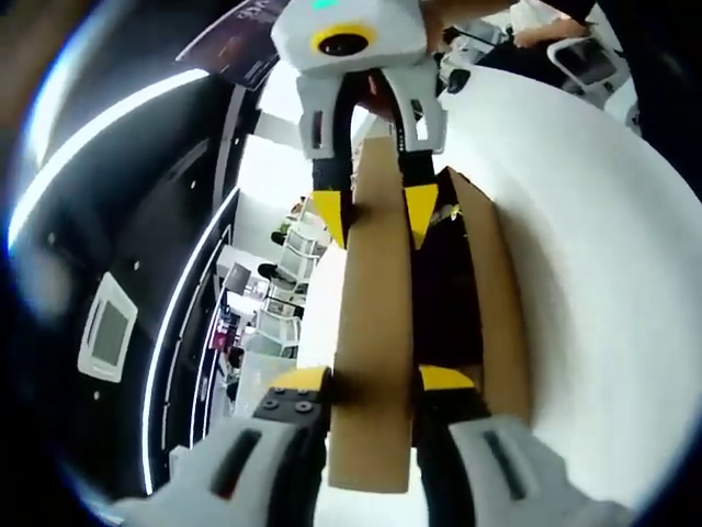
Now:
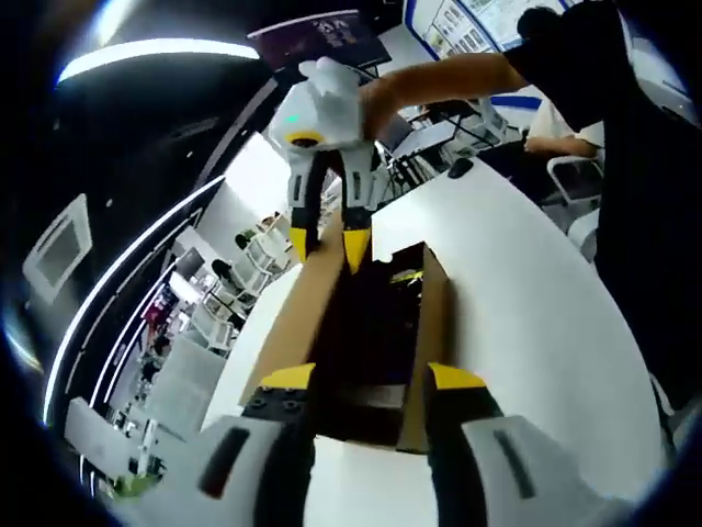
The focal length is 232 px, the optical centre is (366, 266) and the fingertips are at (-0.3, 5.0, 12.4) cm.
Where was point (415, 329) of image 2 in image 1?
[473, 283]
